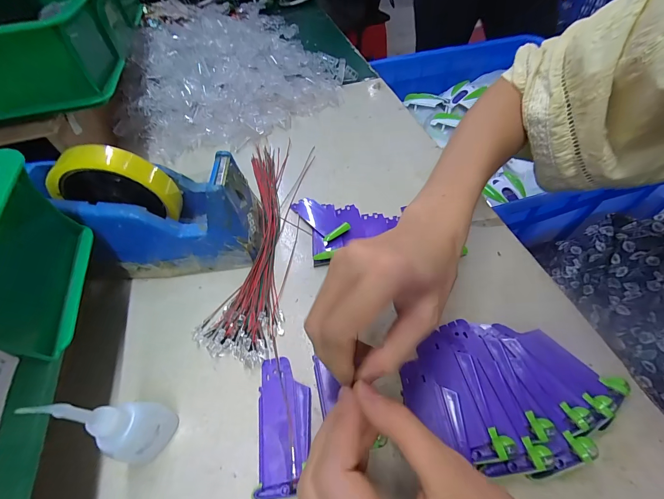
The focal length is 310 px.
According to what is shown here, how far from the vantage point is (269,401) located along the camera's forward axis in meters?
0.231

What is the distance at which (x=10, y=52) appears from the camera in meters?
0.284

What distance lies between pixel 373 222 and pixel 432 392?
0.563 feet

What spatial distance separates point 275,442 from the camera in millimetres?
215

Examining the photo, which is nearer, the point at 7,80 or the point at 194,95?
the point at 7,80

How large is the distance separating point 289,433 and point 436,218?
0.184 m

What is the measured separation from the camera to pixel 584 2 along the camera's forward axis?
5.363 feet

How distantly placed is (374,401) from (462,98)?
713mm

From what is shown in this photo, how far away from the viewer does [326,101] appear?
0.476 m

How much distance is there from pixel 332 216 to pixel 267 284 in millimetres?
105

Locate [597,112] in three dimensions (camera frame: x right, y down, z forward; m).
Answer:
(0.200, -0.103, 0.232)

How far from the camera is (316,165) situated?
39.2 cm

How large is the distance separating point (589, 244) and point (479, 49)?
55.6 cm

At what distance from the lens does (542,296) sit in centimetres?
27.4

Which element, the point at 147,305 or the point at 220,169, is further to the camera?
the point at 147,305

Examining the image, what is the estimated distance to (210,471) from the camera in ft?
0.688

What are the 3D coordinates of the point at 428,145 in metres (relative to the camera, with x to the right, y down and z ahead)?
(0.129, -0.138, 0.408)

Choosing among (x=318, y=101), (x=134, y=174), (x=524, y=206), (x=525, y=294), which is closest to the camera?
(x=134, y=174)

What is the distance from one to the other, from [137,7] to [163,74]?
142mm

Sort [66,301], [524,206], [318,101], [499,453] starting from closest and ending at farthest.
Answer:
[499,453], [66,301], [524,206], [318,101]

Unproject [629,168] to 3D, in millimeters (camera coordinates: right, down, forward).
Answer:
(238, -65, 245)

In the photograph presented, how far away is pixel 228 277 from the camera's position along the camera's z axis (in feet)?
0.992

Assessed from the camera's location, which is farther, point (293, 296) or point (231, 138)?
point (231, 138)
